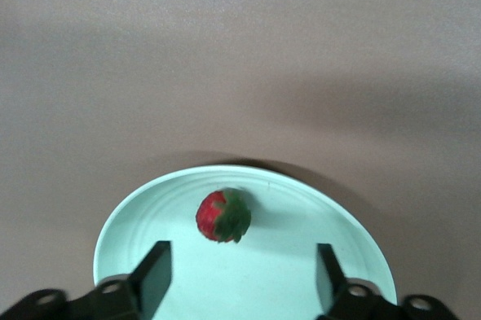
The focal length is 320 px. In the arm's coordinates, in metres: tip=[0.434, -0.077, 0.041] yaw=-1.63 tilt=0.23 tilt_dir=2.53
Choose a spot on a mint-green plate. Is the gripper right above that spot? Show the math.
Mint-green plate: at (249, 288)
Spot straight below the gripper: (255, 224)
Offset right in the image ≈ -0.007 m
Offset up in the image ≈ -0.054 m
Image right, in the arm's axes = (cos(yaw), sin(yaw)) = (cos(-1.63), sin(-1.63)) = (-0.059, -0.998)
Image up, in the arm's axes = (-sin(yaw), cos(yaw)) = (0.998, -0.059)
Move = offset right × image right + offset up × image up = -0.007 × (-0.059, -0.998) + (-0.054) × (0.998, -0.059) = (-0.053, 0.010) m
Goal = tip + move = (0.434, -0.077) + (-0.053, 0.010) = (0.381, -0.067) m
Length of the move = √((-0.053)² + 0.010²) = 0.054 m
Lined up (within 0.02 m)? 0.054 ≥ 0.02, so no
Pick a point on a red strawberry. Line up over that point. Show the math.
Red strawberry: at (223, 216)
Spot straight below the gripper: (255, 224)
Offset right in the image ≈ -0.014 m
Offset up in the image ≈ 0.018 m
Image right, in the arm's axes = (cos(yaw), sin(yaw)) = (cos(-1.63), sin(-1.63)) = (-0.059, -0.998)
Image up, in the arm's axes = (-sin(yaw), cos(yaw)) = (0.998, -0.059)
Move = offset right × image right + offset up × image up = -0.014 × (-0.059, -0.998) + 0.018 × (0.998, -0.059) = (0.019, 0.013) m
Goal = tip + move = (0.434, -0.077) + (0.019, 0.013) = (0.453, -0.064) m
Length of the move = √(0.019² + 0.013²) = 0.023 m
Lined up before moving (within 0.02 m)? 0.023 ≥ 0.02, so no
